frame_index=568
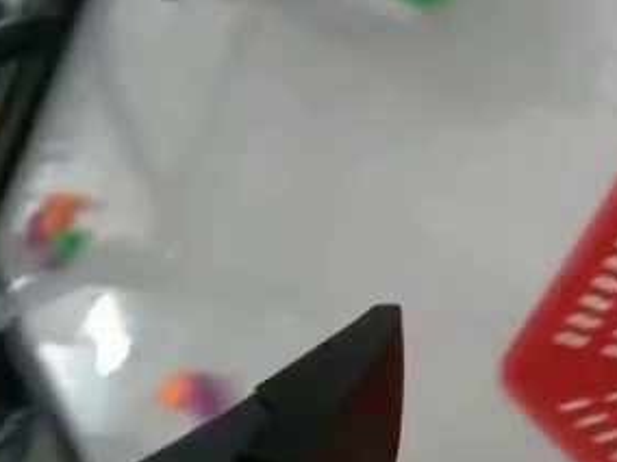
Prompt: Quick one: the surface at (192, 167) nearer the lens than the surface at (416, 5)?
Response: Nope.

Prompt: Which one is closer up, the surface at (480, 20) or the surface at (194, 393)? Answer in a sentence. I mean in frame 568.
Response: Measured from the camera, the closer of the surface at (480, 20) and the surface at (194, 393) is the surface at (480, 20).

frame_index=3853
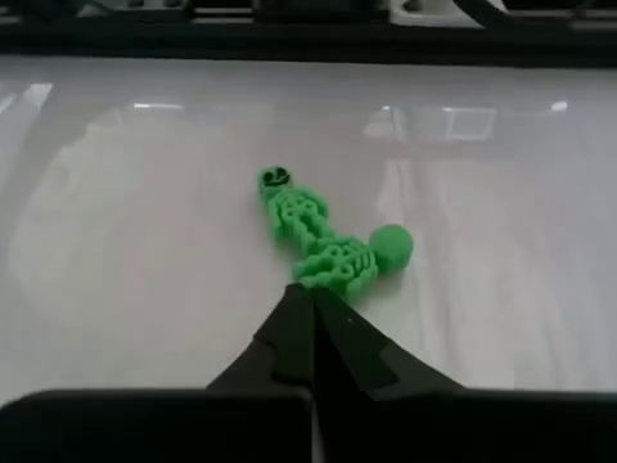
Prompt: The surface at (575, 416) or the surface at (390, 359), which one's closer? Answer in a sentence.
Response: In the comparison between the surface at (390, 359) and the surface at (575, 416), the closer to the camera is the surface at (575, 416).

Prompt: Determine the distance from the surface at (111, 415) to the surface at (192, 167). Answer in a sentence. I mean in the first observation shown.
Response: In the real scene, the surface at (111, 415) and the surface at (192, 167) are separated by 193 mm, point to point.

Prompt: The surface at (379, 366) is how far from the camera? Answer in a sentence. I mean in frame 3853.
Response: The distance between the lens and the surface at (379, 366) is 65 mm.

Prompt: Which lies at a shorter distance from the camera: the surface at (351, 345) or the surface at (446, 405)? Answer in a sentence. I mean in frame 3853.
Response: Comparing how far the surface at (351, 345) and the surface at (446, 405) are from the camera, the nearer is the surface at (446, 405).

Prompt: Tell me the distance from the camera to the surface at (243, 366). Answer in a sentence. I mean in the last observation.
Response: The camera sees the surface at (243, 366) at a depth of 64 mm.

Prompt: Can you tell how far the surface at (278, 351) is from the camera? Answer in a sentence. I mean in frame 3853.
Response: The distance from the camera to the surface at (278, 351) is 68 mm.

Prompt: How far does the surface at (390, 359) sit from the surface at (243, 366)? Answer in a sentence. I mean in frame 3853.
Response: The 3D distance between the surface at (243, 366) and the surface at (390, 359) comes to 24 mm.

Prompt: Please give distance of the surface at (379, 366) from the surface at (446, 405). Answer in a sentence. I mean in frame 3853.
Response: The distance of the surface at (379, 366) from the surface at (446, 405) is about 28 mm.

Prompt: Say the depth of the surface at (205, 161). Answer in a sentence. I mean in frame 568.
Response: The surface at (205, 161) sits 523 mm from the camera.

